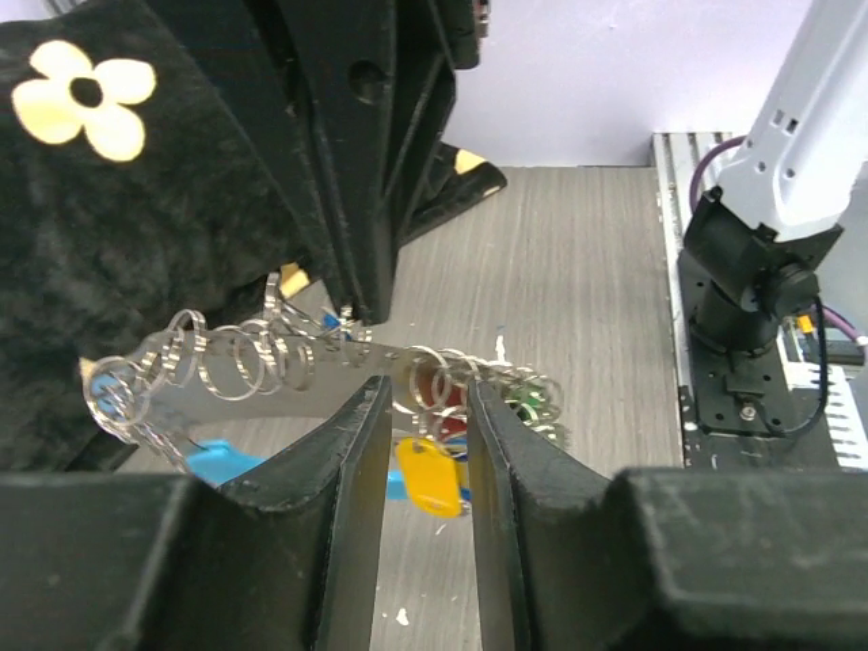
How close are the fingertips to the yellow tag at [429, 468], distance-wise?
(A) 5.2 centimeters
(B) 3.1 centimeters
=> A
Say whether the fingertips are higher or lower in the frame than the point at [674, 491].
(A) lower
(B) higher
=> B
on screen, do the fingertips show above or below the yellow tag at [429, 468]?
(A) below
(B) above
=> B
